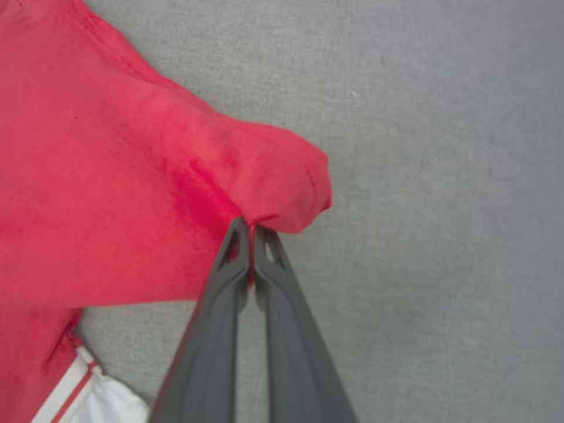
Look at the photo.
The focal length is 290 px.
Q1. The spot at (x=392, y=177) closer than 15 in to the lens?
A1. yes

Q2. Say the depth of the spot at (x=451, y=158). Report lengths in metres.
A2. It's 0.199 m away.

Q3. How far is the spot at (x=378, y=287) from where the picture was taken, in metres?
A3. About 0.182 m from the camera.

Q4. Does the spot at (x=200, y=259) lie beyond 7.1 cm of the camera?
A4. yes

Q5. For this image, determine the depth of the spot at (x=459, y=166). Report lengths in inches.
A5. Its depth is about 7.8 in.

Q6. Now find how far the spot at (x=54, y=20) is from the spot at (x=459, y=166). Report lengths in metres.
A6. Just about 0.291 m.

